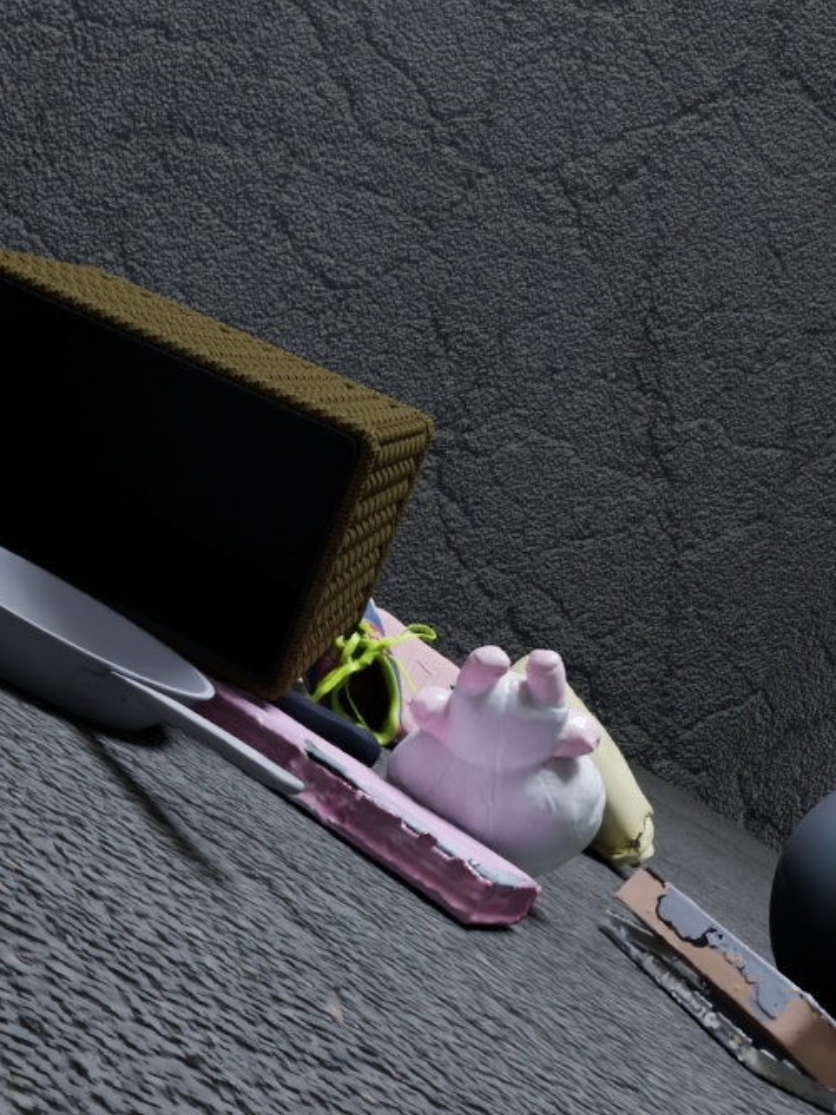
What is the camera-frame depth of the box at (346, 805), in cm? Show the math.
Edges: (204, 703), (524, 918)
Actual size across the view ~ 22.6 cm
Size in pixels = sqrt((524 - 204)**2 + (918 - 703)**2) = 386 px
Focal length ~ 1530 px
Depth = focal length * actual size / size in pixels = 1530 * 22.6 / 386 = 89.6 cm
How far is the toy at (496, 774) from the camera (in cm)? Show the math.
Edges: (416, 694), (603, 817)
Actual size across the view ~ 13.8 cm
Size in pixels = sqrt((603 - 416)**2 + (817 - 694)**2) = 224 px
Depth = focal length * actual size / size in pixels = 1530 * 13.8 / 224 = 94.3 cm
